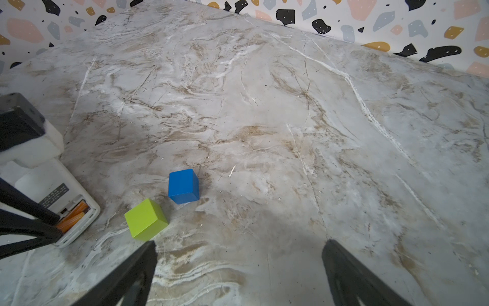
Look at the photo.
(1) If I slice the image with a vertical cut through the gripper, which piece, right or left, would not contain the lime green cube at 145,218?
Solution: right
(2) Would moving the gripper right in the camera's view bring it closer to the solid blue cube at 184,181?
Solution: no
